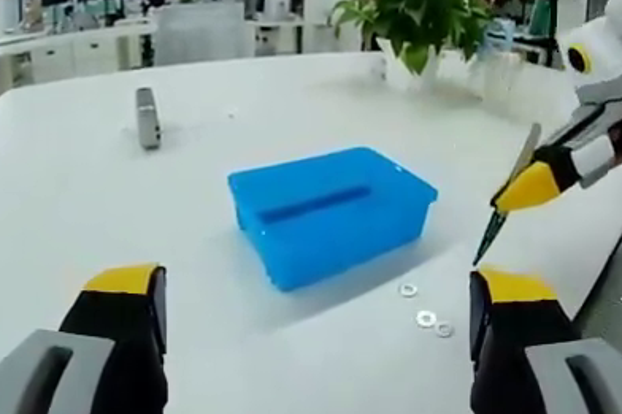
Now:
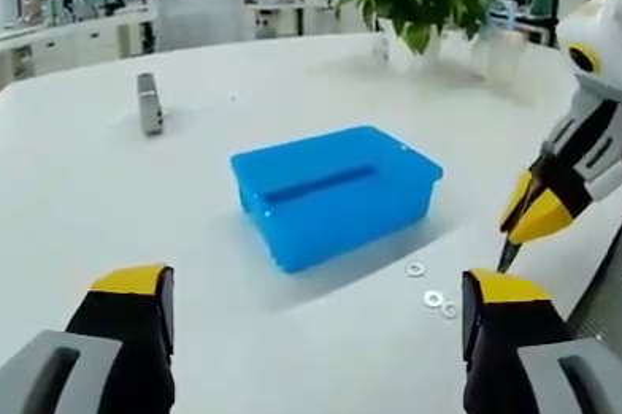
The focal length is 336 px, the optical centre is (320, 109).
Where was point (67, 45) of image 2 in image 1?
[67, 53]
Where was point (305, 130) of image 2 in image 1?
[302, 150]
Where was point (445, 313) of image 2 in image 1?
[438, 332]
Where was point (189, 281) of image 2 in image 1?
[184, 296]
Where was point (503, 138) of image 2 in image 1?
[499, 159]
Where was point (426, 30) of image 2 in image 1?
[424, 51]
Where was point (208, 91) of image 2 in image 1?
[206, 107]
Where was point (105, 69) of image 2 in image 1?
[104, 80]
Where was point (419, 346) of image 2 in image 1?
[412, 364]
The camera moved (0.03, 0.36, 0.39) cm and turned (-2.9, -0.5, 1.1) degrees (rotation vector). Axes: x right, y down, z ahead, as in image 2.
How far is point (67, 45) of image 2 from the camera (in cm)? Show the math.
Same point in image 1: (67, 53)
Lens distortion: too large to triangulate
Depth ≈ 194.4 cm
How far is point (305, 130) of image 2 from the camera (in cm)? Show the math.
Same point in image 1: (302, 150)
Lens distortion: small
With the camera's turn undone = (302, 150) rotated by (2.9, 0.5, -1.1) degrees = (306, 133)
Shift in y = 133 − 130 = 3 px, too small to triangulate
Depth ≈ 49.1 cm
